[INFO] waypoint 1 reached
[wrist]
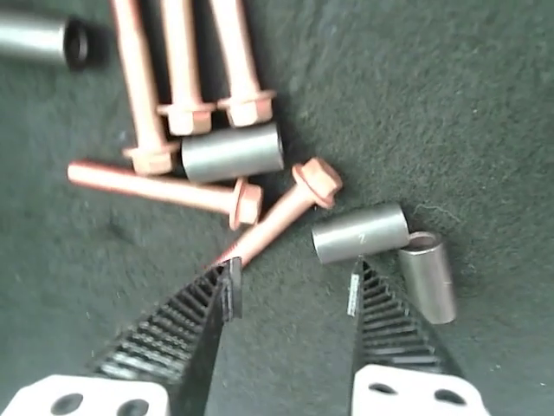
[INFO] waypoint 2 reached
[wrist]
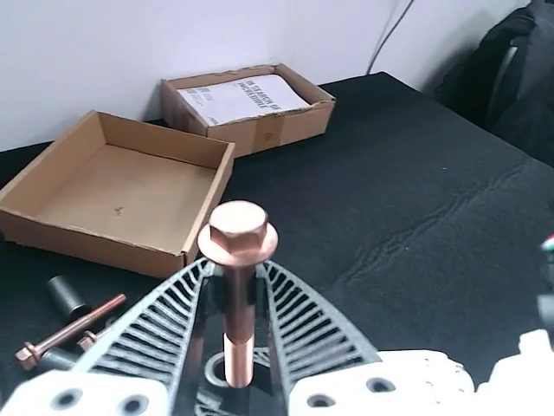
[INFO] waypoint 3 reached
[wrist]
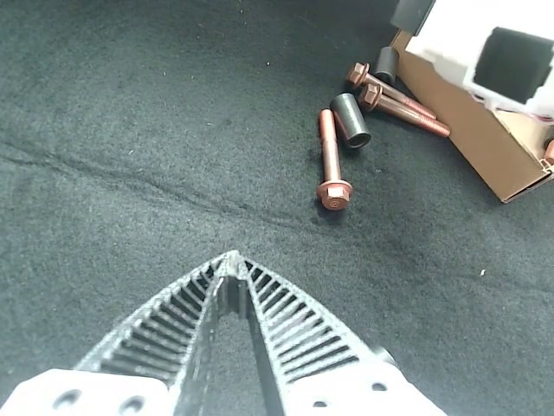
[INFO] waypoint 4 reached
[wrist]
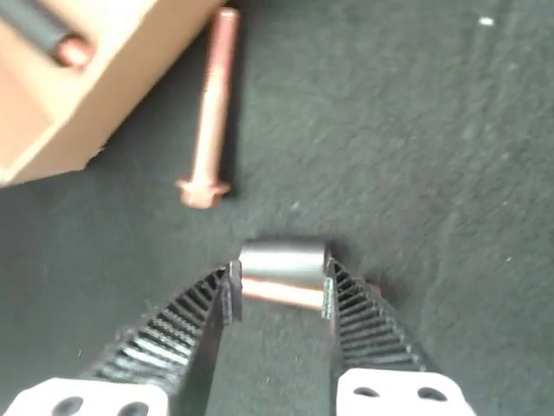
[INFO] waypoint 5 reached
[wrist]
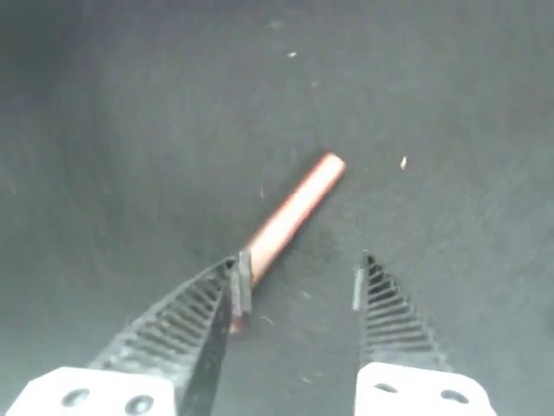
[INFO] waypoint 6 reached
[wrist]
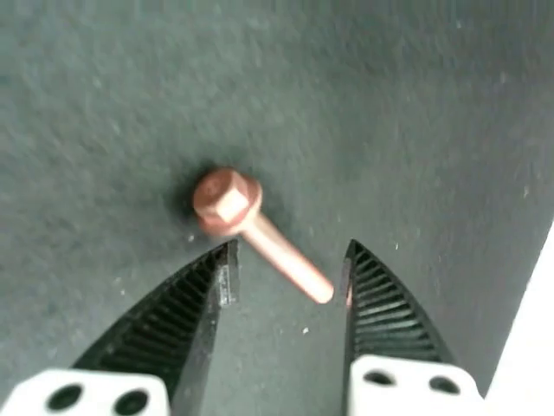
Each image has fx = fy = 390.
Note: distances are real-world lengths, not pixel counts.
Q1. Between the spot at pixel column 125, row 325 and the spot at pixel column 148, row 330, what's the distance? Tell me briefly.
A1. I'd say 0.2 inches.

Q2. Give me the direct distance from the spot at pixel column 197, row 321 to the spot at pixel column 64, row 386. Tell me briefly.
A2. About 1.2 inches.

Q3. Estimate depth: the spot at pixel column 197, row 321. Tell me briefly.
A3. Its depth is about 3.7 inches.

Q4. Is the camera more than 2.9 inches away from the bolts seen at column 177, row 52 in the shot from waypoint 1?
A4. Yes.

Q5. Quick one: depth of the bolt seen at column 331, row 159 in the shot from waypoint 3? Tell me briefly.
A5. 9.3 inches from the camera.

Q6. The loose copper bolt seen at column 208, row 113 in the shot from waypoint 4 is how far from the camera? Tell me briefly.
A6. 5.9 inches from the camera.

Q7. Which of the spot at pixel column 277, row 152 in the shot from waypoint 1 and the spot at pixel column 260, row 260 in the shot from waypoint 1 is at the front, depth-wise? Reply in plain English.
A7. The spot at pixel column 277, row 152 in the shot from waypoint 1.

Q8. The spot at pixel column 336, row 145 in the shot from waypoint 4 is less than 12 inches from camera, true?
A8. Yes.

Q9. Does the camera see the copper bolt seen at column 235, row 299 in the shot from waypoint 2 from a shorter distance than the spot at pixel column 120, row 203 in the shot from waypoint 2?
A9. Yes.

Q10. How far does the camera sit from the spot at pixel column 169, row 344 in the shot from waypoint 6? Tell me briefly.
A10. I'd estimate 3.5 inches.

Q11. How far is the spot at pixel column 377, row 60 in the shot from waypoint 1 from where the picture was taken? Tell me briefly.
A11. It's 6.3 inches away.

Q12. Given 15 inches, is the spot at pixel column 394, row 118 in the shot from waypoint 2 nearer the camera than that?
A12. No.

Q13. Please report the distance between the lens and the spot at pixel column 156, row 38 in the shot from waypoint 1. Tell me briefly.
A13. 6.6 inches.

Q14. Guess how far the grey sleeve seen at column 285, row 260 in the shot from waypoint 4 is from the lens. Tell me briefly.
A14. It's about 6.2 inches away.

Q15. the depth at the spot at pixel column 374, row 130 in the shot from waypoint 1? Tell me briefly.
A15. I'd estimate 6.6 inches.

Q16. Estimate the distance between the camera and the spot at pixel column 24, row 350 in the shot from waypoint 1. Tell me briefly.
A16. 9.1 inches.

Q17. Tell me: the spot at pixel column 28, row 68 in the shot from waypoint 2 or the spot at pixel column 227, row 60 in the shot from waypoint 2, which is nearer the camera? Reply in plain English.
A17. Looks like the spot at pixel column 28, row 68 in the shot from waypoint 2.

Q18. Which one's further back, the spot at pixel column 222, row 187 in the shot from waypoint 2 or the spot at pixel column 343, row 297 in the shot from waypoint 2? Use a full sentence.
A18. The spot at pixel column 222, row 187 in the shot from waypoint 2 is deeper.

